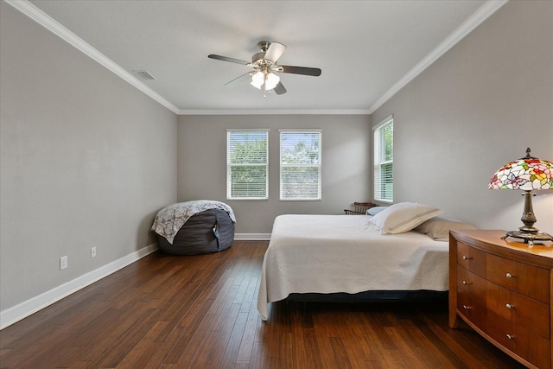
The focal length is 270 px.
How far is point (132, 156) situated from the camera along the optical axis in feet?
12.8

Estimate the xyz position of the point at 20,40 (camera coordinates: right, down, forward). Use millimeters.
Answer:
(-2166, -1220, 2240)

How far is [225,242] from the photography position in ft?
15.1

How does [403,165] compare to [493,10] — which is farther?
[403,165]

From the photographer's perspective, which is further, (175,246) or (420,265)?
(175,246)

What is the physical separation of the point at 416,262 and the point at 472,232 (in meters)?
0.50

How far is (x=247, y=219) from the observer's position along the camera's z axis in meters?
5.43

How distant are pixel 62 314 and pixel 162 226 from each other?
2003mm

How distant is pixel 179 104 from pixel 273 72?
2519 millimetres

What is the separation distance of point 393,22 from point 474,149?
4.62 ft

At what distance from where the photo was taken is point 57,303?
2514mm

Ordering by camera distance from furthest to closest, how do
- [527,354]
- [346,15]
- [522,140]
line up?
1. [346,15]
2. [522,140]
3. [527,354]

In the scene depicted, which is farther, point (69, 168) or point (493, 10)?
point (69, 168)

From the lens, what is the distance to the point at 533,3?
186 centimetres

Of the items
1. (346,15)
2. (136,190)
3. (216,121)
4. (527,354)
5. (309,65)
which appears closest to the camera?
(527,354)

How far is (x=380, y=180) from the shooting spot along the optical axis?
16.1 feet

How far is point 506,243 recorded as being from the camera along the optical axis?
157cm

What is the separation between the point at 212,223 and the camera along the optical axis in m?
4.38

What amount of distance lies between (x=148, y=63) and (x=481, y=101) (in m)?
3.68

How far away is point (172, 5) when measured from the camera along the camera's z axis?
227cm

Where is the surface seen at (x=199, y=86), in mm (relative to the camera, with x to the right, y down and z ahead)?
(-1199, -1514, 4109)

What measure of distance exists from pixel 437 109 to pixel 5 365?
14.1 ft

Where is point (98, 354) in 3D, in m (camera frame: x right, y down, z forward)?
(-1.18, 1.13, 1.76)
